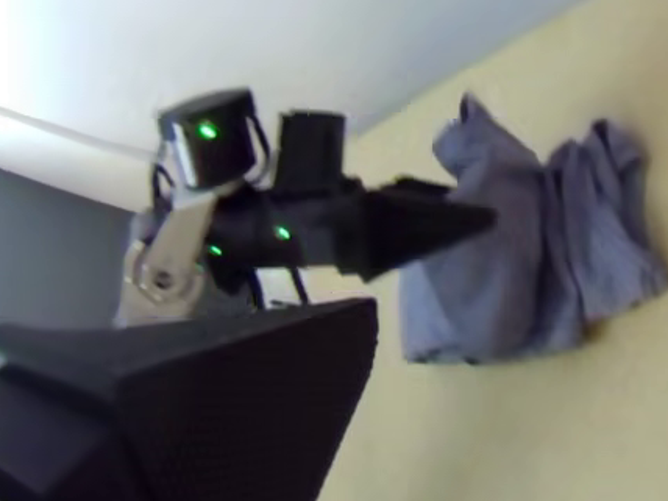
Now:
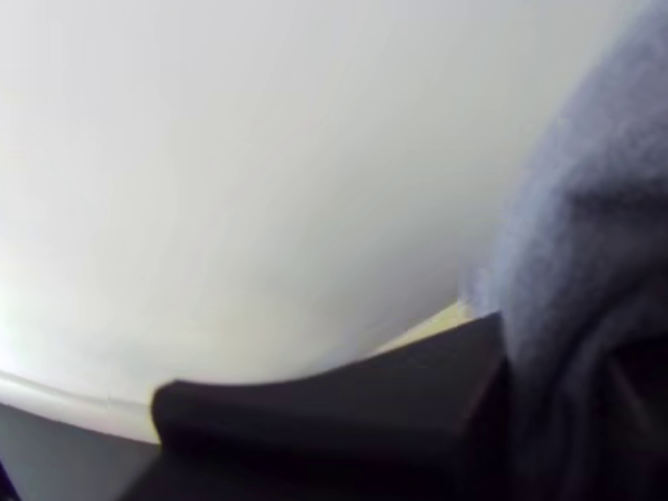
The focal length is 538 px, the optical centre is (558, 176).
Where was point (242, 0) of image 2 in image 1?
out of view
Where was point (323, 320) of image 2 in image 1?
[476, 12]
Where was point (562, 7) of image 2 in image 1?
out of view
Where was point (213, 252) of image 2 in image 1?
out of view
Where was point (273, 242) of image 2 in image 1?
out of view
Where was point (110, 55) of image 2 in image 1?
out of view
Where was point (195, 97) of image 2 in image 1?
out of view
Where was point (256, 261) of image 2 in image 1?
out of view
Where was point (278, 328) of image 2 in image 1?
[418, 19]
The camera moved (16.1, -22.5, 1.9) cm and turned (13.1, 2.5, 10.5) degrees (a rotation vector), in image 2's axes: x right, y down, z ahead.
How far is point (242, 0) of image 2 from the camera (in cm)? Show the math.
Match in image 1: out of view, so can't triangulate
Depth by eye ≈ 27.2 cm
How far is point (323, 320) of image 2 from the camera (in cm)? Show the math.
Match in image 1: (476, 12)
Lens distortion: too large to triangulate
Depth by eye ≈ 65.7 cm
